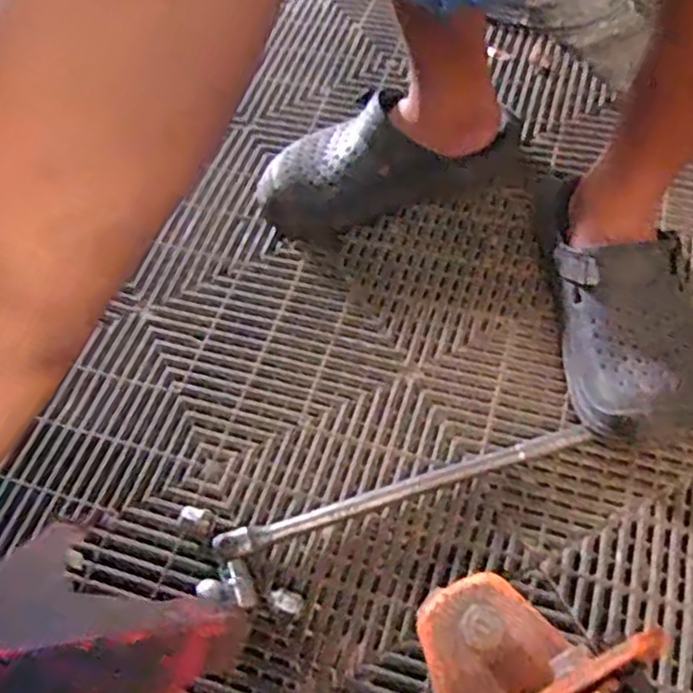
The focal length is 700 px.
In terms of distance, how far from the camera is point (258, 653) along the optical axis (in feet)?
1.768

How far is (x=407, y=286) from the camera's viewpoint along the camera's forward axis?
0.714 metres

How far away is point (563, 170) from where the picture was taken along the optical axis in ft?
2.543

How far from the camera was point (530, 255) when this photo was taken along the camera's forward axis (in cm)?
72.2

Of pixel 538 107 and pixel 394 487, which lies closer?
pixel 394 487

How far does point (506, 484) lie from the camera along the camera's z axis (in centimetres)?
59.5

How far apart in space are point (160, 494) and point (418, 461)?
0.223 metres

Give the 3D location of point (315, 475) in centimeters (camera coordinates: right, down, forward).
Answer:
(-2.6, 11.2, 60.8)

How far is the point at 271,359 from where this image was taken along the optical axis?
674mm

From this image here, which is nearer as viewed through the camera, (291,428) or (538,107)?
(291,428)

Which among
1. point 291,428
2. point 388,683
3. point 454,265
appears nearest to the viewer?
point 388,683

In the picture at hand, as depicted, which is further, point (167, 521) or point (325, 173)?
point (325, 173)

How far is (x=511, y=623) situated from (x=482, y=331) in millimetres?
294

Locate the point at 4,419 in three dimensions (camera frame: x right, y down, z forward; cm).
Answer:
(-11.2, 2.4, 23.2)

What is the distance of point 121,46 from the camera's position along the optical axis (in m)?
0.224

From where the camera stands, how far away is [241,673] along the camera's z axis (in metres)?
0.532

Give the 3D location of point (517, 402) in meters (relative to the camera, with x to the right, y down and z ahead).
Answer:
(0.154, 0.050, 0.635)

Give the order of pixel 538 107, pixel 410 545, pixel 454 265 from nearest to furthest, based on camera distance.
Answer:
1. pixel 410 545
2. pixel 454 265
3. pixel 538 107

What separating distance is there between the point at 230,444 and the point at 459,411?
0.681 feet

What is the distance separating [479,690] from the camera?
0.438 meters

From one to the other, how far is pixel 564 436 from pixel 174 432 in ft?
1.130

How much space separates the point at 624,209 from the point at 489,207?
0.208m

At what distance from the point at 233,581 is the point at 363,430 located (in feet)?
0.562
